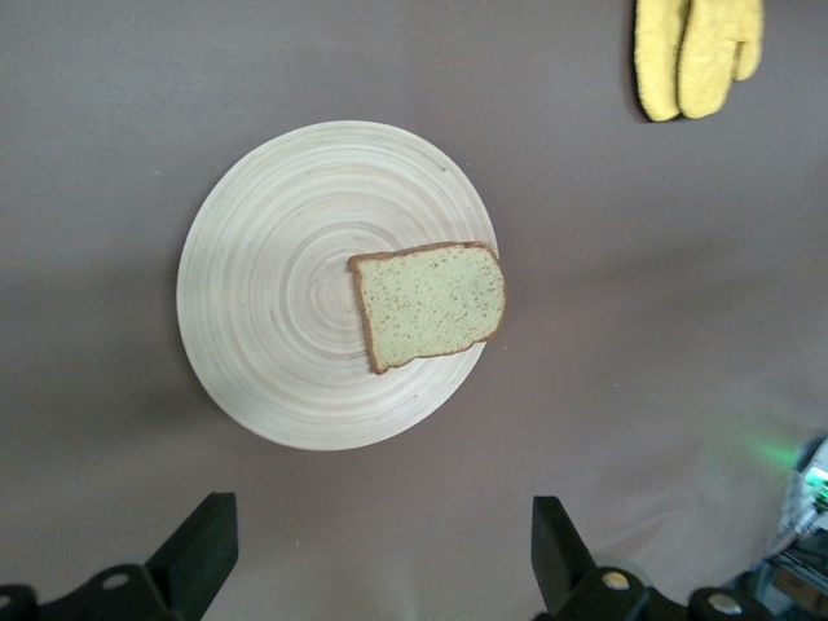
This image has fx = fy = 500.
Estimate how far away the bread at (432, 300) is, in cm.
48.3
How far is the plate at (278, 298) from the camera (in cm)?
44.7
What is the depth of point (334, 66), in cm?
42.6
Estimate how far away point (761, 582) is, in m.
1.064
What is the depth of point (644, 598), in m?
0.099
